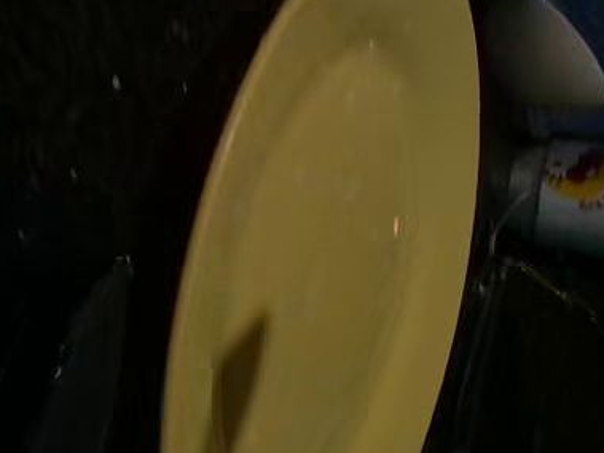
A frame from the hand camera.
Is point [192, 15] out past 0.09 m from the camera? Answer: Yes
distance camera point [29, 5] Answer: It's about 0.091 m away.
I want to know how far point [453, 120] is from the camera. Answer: The camera is 0.243 m from point [453, 120].
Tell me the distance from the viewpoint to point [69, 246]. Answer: Depth: 0.105 m.
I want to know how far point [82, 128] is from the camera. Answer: 0.104 m or so.
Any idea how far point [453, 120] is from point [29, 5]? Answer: Best guess: 0.180 m.
